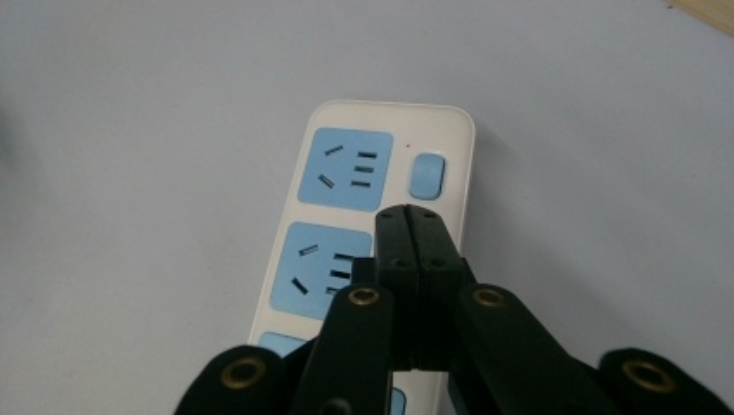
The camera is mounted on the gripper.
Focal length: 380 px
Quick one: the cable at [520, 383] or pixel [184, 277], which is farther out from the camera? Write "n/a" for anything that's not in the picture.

n/a

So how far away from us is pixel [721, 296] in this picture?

134 mm

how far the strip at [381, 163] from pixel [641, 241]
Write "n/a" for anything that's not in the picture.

106 mm

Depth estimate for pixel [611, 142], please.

161 mm

